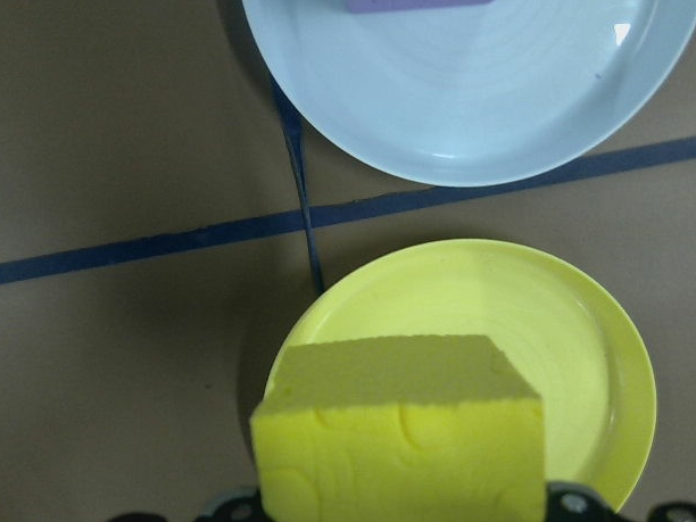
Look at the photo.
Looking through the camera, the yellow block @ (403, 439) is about 10.9cm away.
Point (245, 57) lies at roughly 23.3cm from the camera.
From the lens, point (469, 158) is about 23.8cm away.
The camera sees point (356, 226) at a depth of 25.2cm.
